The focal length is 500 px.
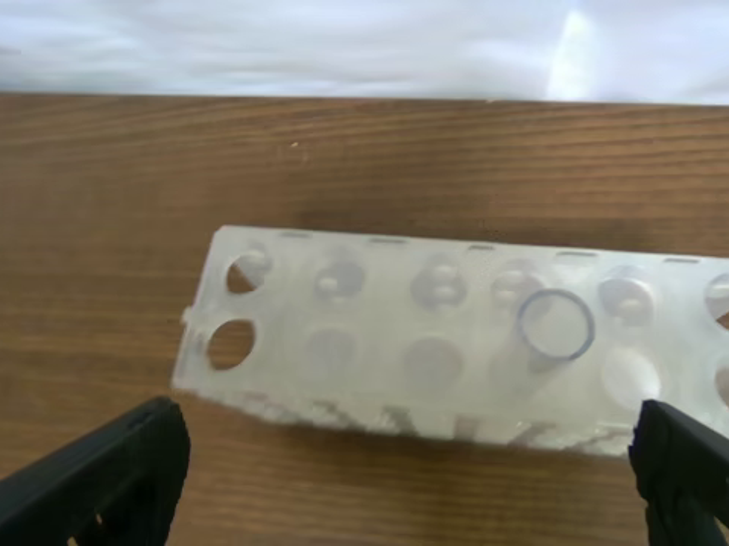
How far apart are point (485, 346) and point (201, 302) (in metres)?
0.09

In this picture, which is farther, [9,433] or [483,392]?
[9,433]

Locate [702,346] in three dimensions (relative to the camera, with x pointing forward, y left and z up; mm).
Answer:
(137, -99, -22)

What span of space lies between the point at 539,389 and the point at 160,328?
199 mm

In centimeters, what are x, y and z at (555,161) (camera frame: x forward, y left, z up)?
(26.9, -10.6, 6.2)

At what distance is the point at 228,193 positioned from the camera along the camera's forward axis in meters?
0.29

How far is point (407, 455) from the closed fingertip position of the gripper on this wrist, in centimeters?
13.3

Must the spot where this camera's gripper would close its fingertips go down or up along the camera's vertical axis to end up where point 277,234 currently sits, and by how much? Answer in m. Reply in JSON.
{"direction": "up", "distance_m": 0.044}

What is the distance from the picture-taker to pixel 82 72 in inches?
12.98

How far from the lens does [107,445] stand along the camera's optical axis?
83 millimetres

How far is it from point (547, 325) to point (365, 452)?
115 mm

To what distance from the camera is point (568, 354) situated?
14.3cm

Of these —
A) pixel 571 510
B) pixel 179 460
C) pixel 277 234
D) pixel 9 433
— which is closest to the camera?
pixel 179 460

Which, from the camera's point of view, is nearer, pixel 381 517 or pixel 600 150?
pixel 381 517

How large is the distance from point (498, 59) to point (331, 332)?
19.2 centimetres

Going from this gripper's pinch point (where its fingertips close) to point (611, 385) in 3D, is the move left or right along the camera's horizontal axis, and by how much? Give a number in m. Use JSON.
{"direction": "right", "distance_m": 0.063}

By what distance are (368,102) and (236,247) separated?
17.3 centimetres

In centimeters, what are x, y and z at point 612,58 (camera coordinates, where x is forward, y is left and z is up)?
(25.1, -13.1, 11.3)

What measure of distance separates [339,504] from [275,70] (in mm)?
241

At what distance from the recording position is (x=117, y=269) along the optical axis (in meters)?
0.28

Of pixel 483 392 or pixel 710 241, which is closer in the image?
pixel 483 392

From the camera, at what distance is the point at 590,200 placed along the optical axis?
0.841 ft

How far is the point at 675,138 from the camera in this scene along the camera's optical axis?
26.4 cm

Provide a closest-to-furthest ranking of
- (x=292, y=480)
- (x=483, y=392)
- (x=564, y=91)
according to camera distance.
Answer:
(x=483, y=392)
(x=292, y=480)
(x=564, y=91)

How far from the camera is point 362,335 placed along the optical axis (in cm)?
15.4

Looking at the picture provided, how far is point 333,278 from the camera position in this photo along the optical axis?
0.16 metres

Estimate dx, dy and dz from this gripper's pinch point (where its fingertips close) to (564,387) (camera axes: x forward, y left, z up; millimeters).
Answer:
(42, -49, -2)
